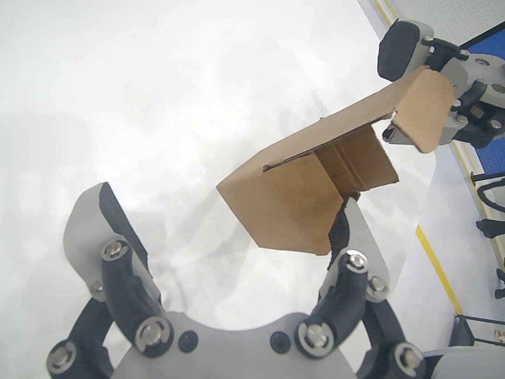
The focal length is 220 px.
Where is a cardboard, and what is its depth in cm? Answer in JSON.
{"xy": [286, 195], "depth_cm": 14.2}
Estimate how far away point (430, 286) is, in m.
1.512
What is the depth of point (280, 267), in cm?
23.5
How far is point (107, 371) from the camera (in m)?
0.065
